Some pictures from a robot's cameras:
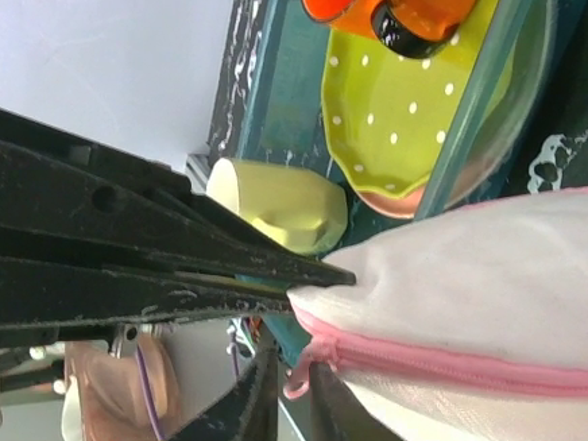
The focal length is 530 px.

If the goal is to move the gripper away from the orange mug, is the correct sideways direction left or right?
left
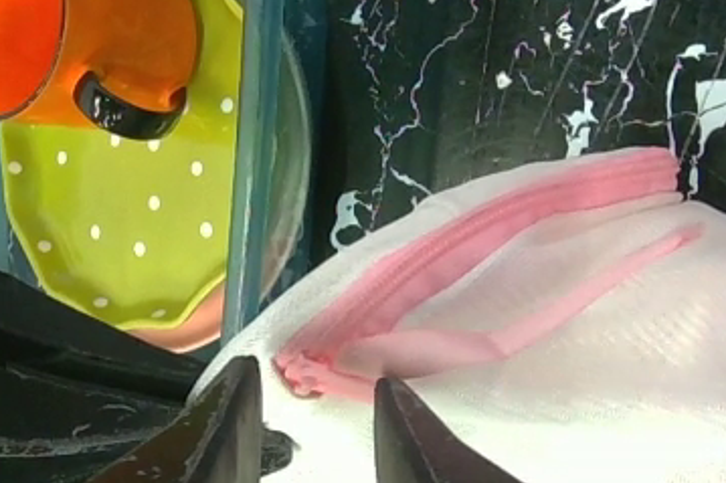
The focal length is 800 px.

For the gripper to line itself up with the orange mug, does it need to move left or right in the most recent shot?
left
